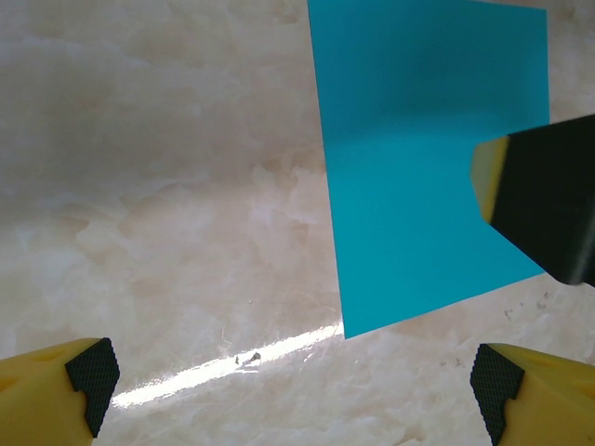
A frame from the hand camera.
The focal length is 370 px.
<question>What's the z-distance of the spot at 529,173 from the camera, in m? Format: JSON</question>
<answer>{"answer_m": 0.129}</answer>
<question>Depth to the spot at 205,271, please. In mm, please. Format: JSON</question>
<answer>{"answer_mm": 182}</answer>
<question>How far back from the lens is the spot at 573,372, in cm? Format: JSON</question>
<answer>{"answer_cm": 7.3}</answer>
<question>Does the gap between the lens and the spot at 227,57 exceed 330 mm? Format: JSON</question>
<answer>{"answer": false}</answer>
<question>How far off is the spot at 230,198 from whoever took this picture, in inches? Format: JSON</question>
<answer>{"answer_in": 7.2}</answer>
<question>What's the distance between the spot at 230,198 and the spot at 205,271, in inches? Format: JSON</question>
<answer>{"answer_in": 1.5}</answer>
